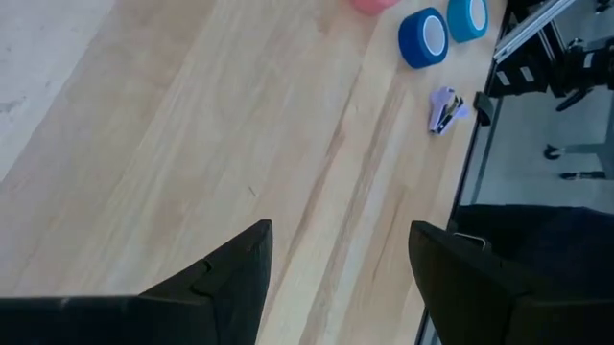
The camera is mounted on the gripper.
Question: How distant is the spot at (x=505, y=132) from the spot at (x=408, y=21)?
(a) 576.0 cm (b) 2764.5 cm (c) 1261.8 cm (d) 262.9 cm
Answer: d

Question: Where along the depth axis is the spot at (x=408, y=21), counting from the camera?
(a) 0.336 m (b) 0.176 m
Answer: a

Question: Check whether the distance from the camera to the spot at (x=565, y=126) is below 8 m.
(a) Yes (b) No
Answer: a

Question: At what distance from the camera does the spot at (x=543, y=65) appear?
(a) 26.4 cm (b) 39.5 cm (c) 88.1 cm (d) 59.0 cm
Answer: d

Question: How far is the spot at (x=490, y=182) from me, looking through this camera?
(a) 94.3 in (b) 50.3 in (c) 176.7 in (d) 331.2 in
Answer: a

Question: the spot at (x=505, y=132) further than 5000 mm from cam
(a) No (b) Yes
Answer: a

